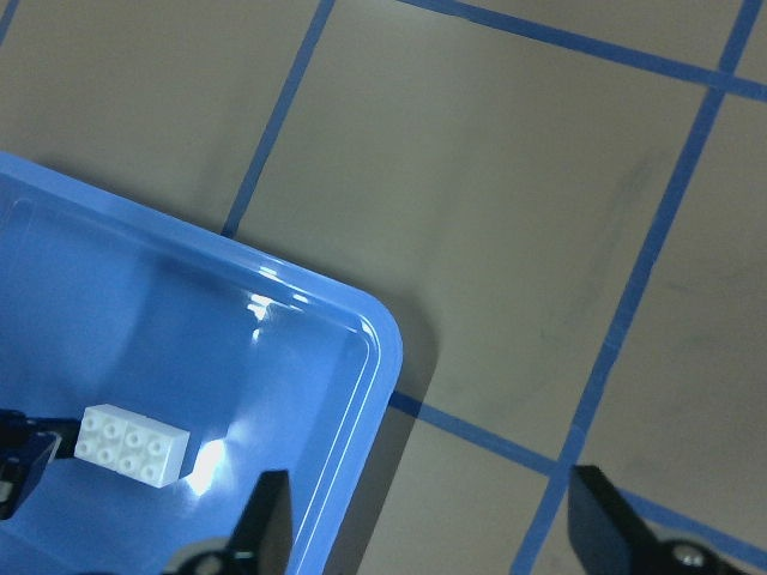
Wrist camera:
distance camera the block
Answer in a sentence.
It's roughly 34.0 cm from the lens.
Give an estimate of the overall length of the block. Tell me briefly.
About 6.6 cm, I think.
